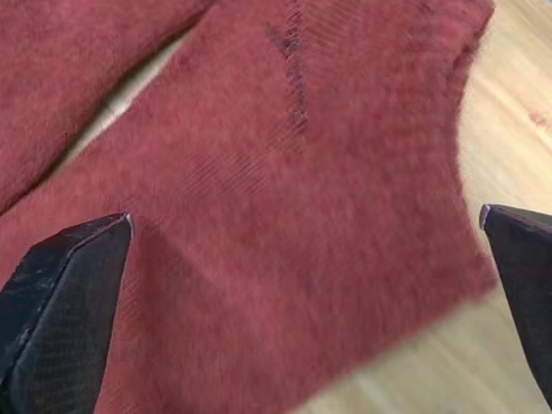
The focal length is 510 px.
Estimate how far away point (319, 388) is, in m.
0.116
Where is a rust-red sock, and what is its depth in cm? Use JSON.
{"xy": [281, 167], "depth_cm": 12.0}
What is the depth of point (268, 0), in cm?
12.4
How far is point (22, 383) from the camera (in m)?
0.059
